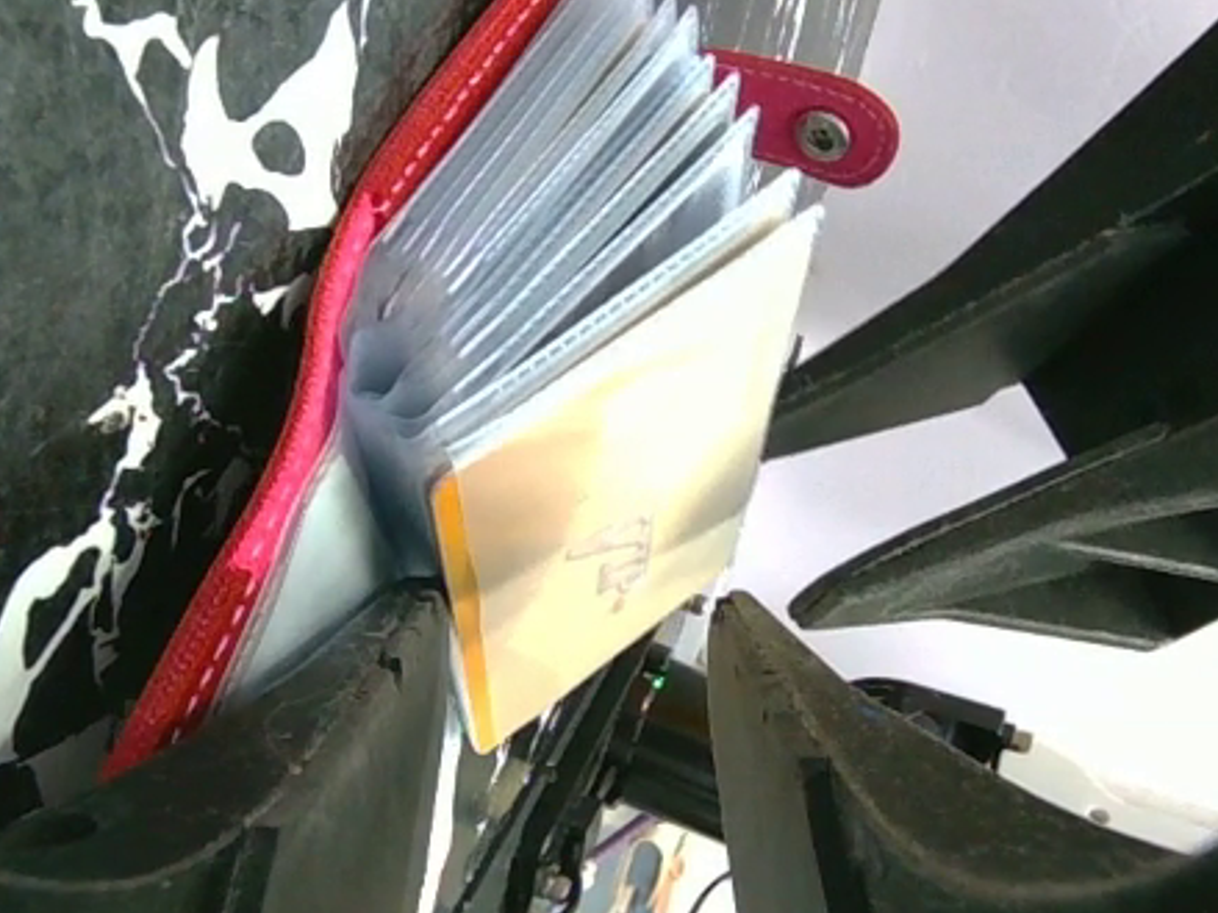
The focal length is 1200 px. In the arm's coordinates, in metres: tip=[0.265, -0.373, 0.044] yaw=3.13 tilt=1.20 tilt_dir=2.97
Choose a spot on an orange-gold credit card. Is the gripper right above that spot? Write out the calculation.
Orange-gold credit card: pixel (592, 503)
Where the gripper would land: (518, 589)
Gap right in the picture ≈ 0.012 m
Gap up in the picture ≈ 0.006 m
Picture right, in the arm's axes = (cos(yaw), sin(yaw)) = (cos(3.13), sin(3.13)) = (-1.000, 0.012)
Picture up, in the arm's axes = (-sin(yaw), cos(yaw)) = (-0.012, -1.000)
Move = gap right × picture right + gap up × picture up = 0.012 × (-1.000, 0.012) + 0.006 × (-0.012, -1.000) = (-0.012, -0.006) m
New position = tip + move = (0.265, -0.373) + (-0.012, -0.006) = (0.253, -0.379) m
Distance to move = √((-0.012)² + (-0.006)²) = 0.013 m
Lined up (within 0.02 m)? 0.013 < 0.02, so yes
